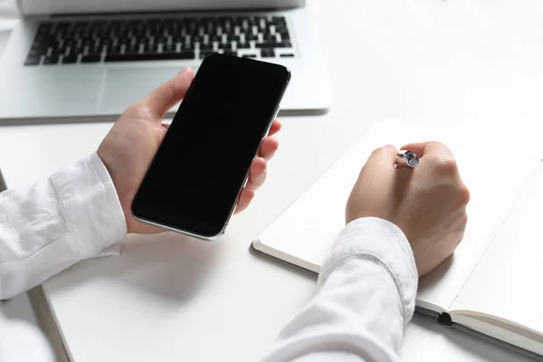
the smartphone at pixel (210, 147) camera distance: 655 mm
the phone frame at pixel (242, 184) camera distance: 636 mm
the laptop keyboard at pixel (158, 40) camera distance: 894 mm
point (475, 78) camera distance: 846 mm
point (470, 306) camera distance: 584 mm
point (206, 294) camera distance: 617 mm
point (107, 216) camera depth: 647 mm
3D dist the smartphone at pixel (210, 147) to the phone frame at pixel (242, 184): 41 mm
